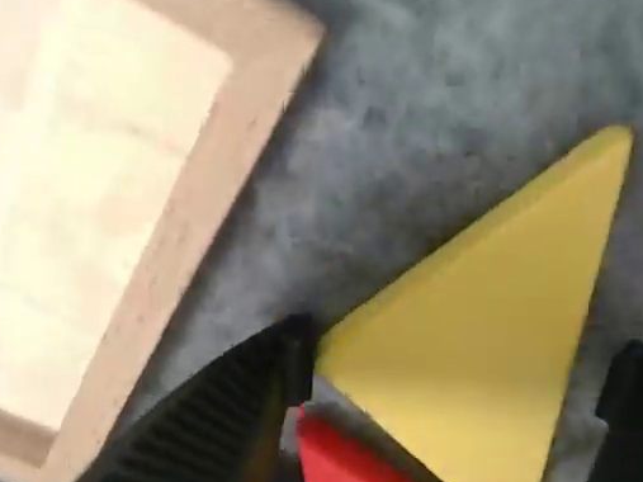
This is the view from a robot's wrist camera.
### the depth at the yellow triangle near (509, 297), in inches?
That's 3.9 inches.

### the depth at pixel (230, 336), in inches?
That's 4.8 inches.

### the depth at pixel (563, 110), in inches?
That's 3.5 inches.

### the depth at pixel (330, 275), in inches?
That's 4.4 inches.

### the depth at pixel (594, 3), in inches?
That's 3.2 inches.

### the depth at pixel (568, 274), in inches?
That's 3.7 inches.

